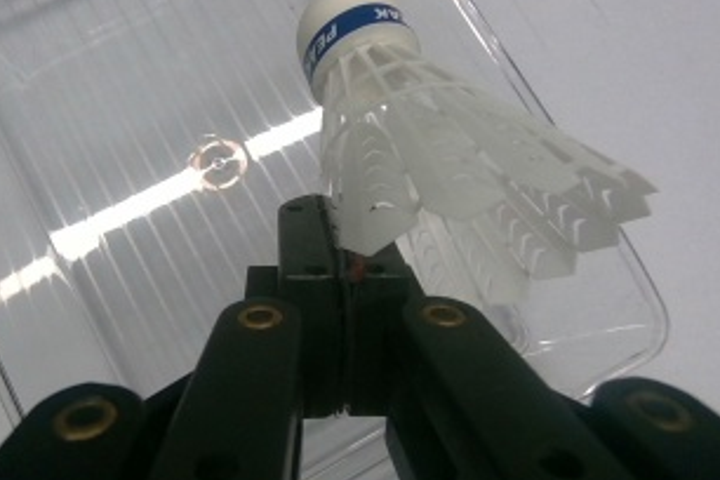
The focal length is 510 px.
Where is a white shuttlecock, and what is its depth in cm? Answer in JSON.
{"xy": [436, 151], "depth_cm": 9.1}
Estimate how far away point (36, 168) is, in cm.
21.3
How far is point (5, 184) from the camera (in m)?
0.21
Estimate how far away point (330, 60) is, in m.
0.10
